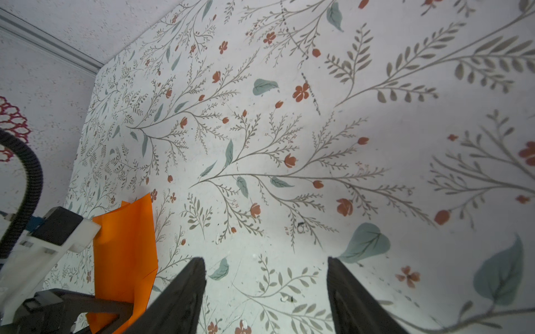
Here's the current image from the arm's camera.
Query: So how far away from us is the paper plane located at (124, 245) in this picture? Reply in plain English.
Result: The estimated depth of the paper plane located at (124, 245) from the camera is 23.6 cm.
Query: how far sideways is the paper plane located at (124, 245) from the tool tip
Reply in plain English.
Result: To line the gripper up with the paper plane located at (124, 245), it needs to move 17.7 cm left.
